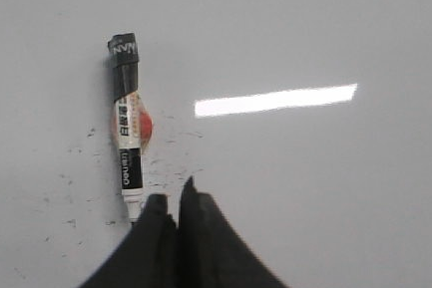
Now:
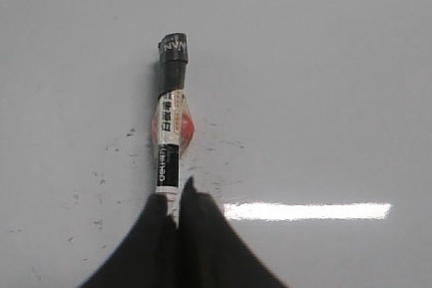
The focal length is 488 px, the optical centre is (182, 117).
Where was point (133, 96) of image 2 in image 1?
[89, 95]
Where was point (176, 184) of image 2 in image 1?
[140, 186]
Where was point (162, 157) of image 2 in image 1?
[124, 162]
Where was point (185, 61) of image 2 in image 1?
[136, 61]
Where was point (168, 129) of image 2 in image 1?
[126, 133]
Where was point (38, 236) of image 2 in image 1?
[16, 240]
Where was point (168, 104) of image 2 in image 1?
[124, 108]
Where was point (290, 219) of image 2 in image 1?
[249, 199]
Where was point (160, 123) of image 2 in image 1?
[118, 127]
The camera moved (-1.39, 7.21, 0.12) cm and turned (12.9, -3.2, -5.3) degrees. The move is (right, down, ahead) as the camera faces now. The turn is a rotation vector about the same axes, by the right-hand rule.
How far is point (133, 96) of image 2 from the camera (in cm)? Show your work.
In image 1: (89, 95)
Lens distortion: small
With the camera's turn undone = (89, 95) rotated by (-12.9, 3.2, 5.3) degrees = (113, 198)
Parallax in y = 198 - 96 = 102 px
Pixels from centre = 198 - 117 = 81 px
Depth = (focal length * move down - pixels from centre * move ahead) / parallax = (488 * 7.21 - 81 * 0.12) / 102 = (3518.48 - 9.72) / 102 = 3508.76 / 102 = 34.4 cm
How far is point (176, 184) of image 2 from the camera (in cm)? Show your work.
In image 1: (140, 186)
Lens distortion: small
With the camera's turn undone = (140, 186) rotated by (-12.9, 3.2, 5.3) degrees = (154, 300)
Parallax in y = 300 - 184 = 116 px
Pixels from centre = 300 - 117 = 183 px
Depth = (focal length * move down - pixels from centre * move ahead) / parallax = (488 * 7.21 - 183 * 0.12) / 116 = (3518.48 - 21.96) / 116 = 3496.52 / 116 = 30.1 cm
